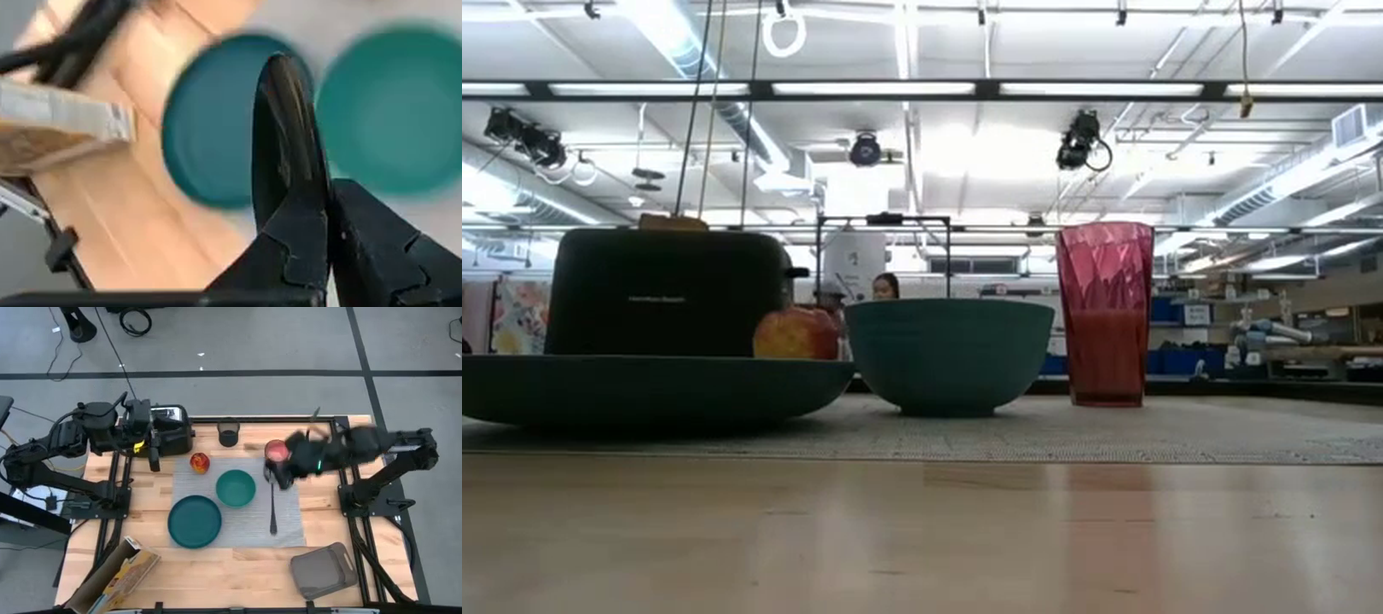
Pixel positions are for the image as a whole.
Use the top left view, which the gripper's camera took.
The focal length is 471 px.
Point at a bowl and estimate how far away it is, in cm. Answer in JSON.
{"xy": [403, 109], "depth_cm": 43.5}
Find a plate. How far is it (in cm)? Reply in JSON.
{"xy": [207, 123], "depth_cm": 54.0}
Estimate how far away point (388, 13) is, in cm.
48.1
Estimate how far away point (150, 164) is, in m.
0.578
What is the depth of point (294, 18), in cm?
53.2
